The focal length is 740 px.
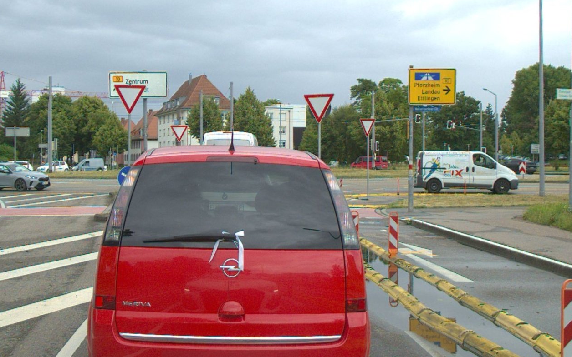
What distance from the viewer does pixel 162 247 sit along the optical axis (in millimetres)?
3909

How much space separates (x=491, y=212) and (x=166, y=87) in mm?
10600

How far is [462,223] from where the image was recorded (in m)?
18.3

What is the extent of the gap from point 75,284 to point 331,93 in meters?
11.3

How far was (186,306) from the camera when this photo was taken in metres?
3.86

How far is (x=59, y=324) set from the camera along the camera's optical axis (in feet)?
22.5

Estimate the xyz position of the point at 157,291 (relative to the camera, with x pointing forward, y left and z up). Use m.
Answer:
(3.90, 0.68, -0.57)

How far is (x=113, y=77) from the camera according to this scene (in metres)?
22.6

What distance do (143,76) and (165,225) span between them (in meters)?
19.6

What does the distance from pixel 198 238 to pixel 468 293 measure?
5253 millimetres

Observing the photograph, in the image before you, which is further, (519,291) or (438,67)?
(438,67)

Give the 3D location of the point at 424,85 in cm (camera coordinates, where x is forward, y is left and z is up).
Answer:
(2368, -440, 283)

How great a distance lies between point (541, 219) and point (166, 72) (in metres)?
11.8

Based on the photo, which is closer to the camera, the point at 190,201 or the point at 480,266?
the point at 190,201

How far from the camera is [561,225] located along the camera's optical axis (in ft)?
55.3

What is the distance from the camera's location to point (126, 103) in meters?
18.7

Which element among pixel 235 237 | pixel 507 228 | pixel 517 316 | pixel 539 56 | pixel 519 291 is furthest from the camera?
pixel 539 56

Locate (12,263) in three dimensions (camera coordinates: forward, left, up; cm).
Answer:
(1126, 428, -126)

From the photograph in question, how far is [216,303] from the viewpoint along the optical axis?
388cm

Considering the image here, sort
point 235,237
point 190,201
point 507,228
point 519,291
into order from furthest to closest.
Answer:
point 507,228 > point 519,291 > point 190,201 > point 235,237

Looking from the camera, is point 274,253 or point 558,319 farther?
point 558,319

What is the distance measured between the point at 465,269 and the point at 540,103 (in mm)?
21646

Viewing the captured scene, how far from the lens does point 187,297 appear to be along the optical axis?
3.87 meters
